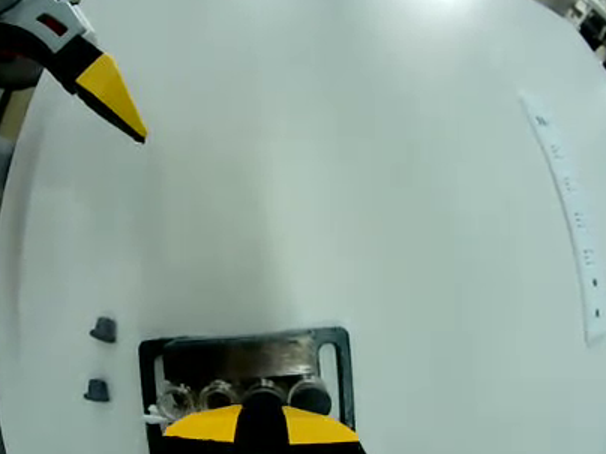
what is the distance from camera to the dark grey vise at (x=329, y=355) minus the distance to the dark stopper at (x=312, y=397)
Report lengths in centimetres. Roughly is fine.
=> 6 centimeters
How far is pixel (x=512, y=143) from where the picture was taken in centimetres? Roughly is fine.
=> 28 centimeters
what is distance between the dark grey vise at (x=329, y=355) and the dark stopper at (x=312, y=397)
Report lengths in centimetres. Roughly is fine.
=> 7 centimeters
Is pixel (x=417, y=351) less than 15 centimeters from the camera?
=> no
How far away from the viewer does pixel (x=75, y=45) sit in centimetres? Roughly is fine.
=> 11 centimeters
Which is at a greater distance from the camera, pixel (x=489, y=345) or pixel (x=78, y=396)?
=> pixel (x=489, y=345)
